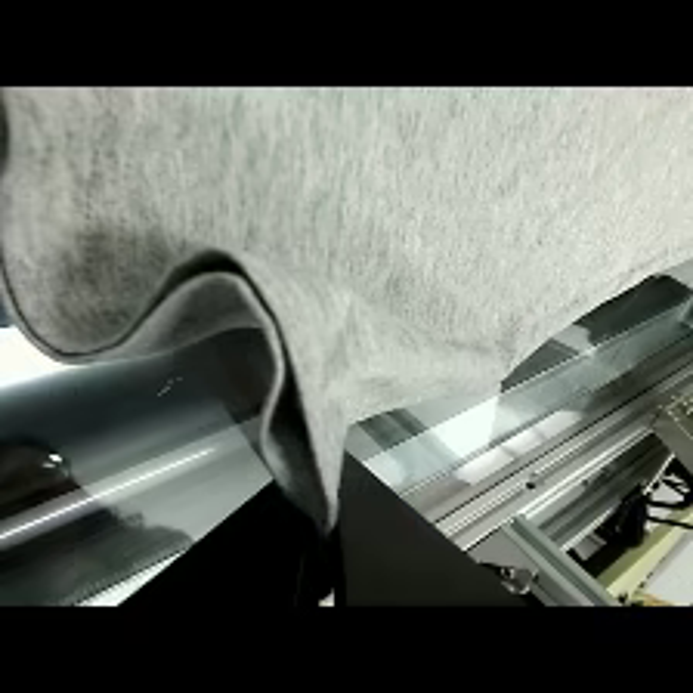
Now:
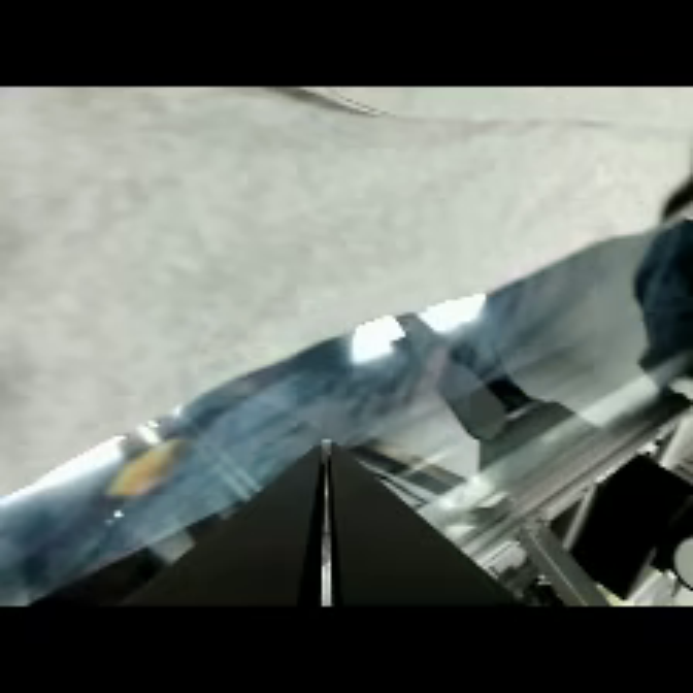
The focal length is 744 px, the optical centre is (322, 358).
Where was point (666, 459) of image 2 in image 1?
out of view
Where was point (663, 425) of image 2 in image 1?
out of view
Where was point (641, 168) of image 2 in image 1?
out of view
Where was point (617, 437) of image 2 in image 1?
out of view
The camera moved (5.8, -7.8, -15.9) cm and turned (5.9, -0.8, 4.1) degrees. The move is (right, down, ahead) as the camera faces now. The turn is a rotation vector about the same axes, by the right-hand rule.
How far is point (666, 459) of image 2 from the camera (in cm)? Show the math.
In image 1: out of view, so can't triangulate
Depth ≈ 91.2 cm
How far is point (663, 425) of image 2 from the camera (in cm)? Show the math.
In image 1: out of view, so can't triangulate
Depth ≈ 81.7 cm
